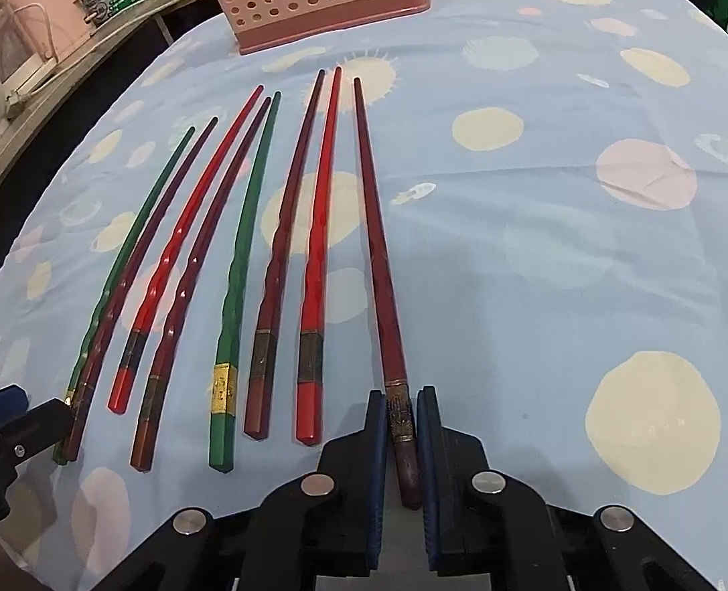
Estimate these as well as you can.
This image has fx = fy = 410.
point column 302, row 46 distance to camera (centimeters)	30.1
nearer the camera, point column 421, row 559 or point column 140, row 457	point column 421, row 559
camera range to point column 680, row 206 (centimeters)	13.0
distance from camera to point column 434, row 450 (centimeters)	8.3
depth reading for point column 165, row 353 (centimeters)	16.2
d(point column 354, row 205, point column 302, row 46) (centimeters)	21.5
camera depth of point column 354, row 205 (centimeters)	17.9
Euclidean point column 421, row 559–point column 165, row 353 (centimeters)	12.8
